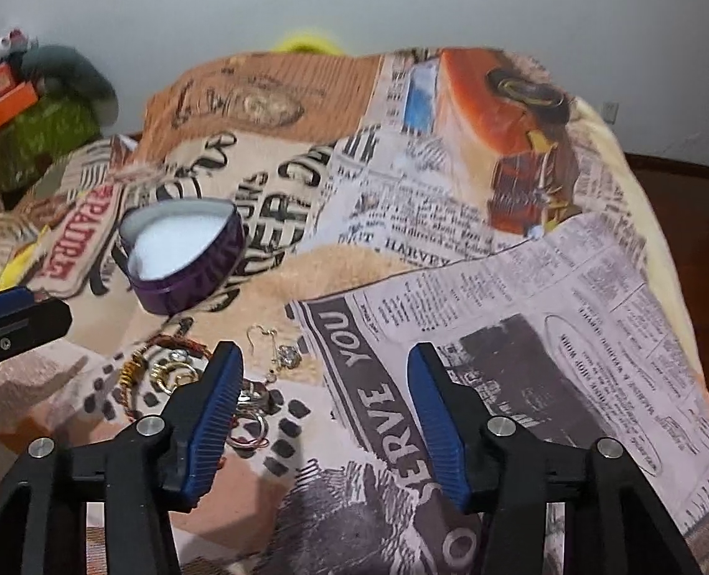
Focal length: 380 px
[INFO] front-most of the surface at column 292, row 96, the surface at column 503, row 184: the surface at column 503, row 184
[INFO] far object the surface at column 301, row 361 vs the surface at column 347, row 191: the surface at column 347, row 191
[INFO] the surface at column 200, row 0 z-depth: 40.8 inches
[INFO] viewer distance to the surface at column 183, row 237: 10.9 inches
